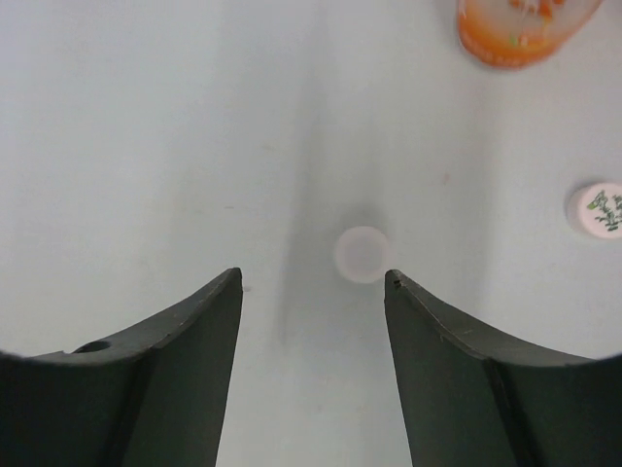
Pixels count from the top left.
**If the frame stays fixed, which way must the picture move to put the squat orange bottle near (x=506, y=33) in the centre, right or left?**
left

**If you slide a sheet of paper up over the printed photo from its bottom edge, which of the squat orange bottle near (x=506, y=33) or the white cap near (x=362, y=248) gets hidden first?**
the white cap

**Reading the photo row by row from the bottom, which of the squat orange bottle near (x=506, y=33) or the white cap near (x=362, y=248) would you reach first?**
the white cap

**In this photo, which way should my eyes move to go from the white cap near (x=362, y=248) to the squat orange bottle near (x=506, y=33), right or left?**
right

